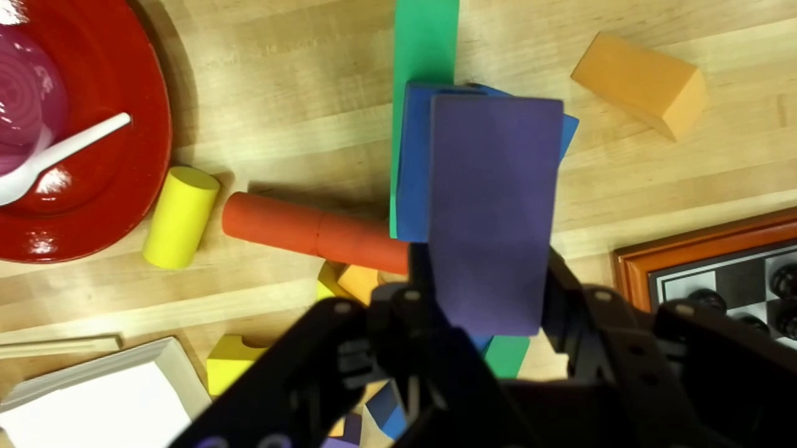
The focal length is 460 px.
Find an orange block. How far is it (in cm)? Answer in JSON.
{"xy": [643, 79], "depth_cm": 31.2}
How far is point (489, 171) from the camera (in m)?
0.135
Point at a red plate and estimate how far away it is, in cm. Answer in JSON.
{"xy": [84, 206], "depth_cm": 37.0}
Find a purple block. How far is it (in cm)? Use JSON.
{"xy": [496, 134], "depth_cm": 13.2}
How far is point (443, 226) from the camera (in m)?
0.141
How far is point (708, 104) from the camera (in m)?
0.351
